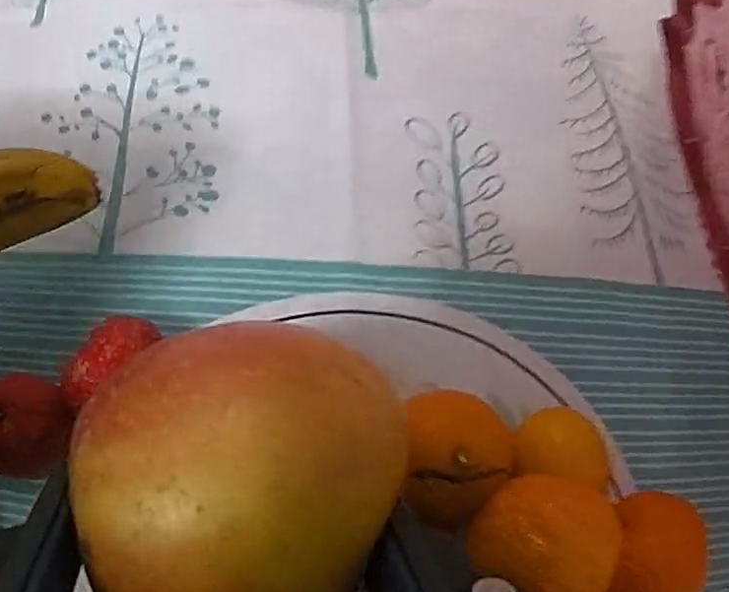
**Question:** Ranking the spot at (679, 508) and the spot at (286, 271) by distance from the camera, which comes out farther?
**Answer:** the spot at (286, 271)

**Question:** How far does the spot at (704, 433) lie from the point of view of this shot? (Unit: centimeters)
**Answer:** roughly 19.3 centimetres

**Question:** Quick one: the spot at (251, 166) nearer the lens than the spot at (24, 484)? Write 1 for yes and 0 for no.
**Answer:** 0

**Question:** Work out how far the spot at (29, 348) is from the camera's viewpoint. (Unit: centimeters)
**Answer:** roughly 18.3 centimetres

